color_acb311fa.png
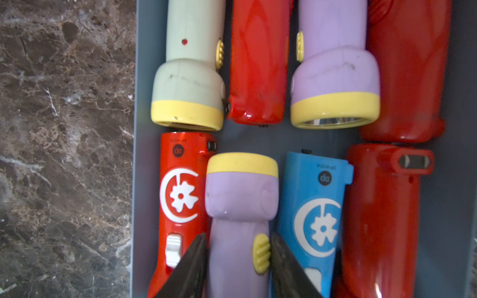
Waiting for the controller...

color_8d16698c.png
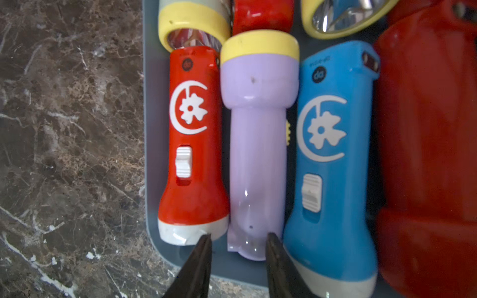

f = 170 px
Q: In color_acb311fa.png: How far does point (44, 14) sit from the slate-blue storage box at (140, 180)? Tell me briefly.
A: roughly 18.0 cm
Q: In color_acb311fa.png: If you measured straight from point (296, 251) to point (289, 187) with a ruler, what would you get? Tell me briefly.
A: About 3.5 cm apart.
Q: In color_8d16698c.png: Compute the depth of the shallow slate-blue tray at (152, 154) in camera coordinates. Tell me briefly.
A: 11.0 cm or so.
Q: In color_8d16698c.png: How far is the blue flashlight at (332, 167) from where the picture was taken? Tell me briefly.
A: About 8.3 cm from the camera.
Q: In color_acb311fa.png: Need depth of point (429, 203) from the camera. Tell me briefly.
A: It's roughly 10.6 cm from the lens.
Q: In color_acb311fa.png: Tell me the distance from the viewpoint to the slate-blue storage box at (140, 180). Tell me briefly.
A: 10.4 cm from the camera.
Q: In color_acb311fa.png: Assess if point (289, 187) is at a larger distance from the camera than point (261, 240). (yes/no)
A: yes
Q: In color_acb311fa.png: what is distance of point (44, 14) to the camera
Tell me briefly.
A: About 15.1 cm.
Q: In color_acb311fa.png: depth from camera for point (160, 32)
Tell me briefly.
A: Estimated at 11.1 cm.
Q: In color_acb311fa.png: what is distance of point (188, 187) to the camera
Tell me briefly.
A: 10.6 cm from the camera.
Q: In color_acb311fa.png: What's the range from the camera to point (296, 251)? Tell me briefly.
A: It's roughly 10.0 cm from the lens.
